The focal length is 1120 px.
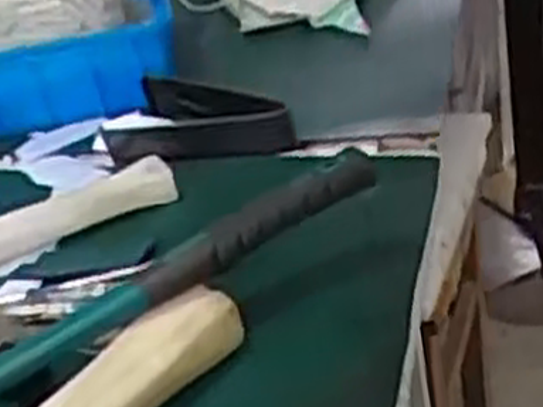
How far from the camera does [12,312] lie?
61.9cm

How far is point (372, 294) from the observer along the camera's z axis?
0.633 meters

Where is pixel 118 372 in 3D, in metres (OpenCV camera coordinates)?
(-0.071, 0.079, 0.523)

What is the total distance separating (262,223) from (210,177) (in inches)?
4.16

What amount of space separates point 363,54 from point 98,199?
13.30 inches

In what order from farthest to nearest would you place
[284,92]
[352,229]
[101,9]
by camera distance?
[284,92], [101,9], [352,229]

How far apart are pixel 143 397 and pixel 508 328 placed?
1.234 meters

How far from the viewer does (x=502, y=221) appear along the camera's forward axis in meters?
1.912

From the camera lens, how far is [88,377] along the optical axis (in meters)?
0.520

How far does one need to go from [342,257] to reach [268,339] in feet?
0.241

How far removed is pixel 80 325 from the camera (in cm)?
55.3

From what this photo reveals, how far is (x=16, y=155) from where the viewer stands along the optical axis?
2.524ft

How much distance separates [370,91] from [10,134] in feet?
1.082

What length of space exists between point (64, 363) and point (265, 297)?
117 millimetres

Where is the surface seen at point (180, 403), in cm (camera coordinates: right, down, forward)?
(-4.5, 9.8, 54.7)

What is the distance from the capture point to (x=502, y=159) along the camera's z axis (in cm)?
185.2

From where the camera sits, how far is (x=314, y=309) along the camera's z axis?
614 millimetres

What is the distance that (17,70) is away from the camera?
0.768 meters

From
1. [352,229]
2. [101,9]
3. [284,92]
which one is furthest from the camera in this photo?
[284,92]

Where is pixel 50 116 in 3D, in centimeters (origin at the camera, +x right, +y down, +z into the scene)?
(-15.3, -5.9, 79.9)

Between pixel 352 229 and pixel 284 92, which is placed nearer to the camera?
pixel 352 229
